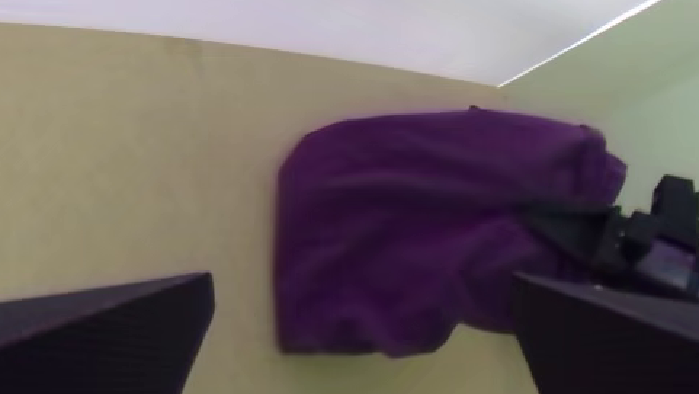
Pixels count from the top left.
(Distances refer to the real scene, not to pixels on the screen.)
how far the point at (586, 260) from the point at (82, 83) -> 433 mm
how far the point at (545, 95) from the point at (366, 272) -> 1154 mm
how far the point at (358, 378) from the point at (132, 86) -> 351 mm
Please tell me the depth of the point at (82, 83) as seen from the camera. -> 385 mm
Which one is closer to the lens, the point at (366, 272) or the point at (586, 260), in this image? -> the point at (586, 260)
